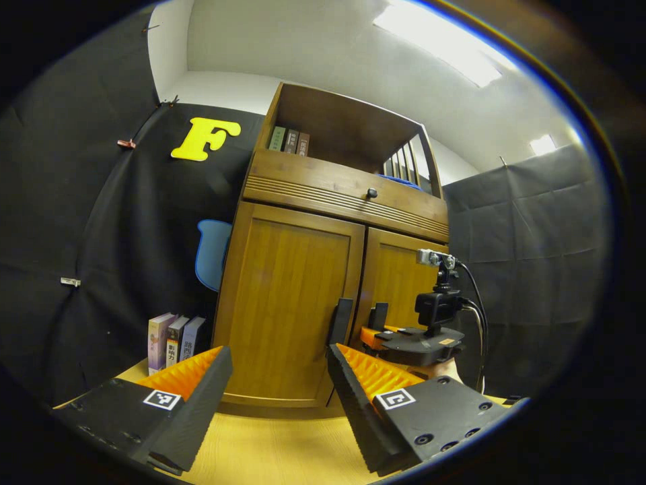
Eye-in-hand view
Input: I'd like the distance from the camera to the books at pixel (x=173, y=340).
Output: 15.2 inches
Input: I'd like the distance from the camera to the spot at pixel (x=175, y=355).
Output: 15.0 inches
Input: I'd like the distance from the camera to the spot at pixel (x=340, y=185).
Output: 19.2 inches
